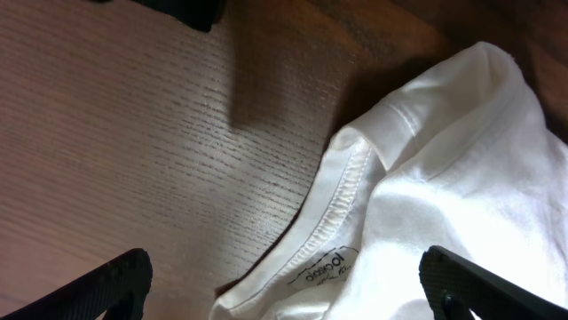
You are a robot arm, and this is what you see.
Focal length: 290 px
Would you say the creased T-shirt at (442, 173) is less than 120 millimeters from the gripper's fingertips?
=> yes
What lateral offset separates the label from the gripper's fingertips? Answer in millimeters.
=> About 26 millimeters right, I think.
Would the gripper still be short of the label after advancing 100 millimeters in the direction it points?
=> no
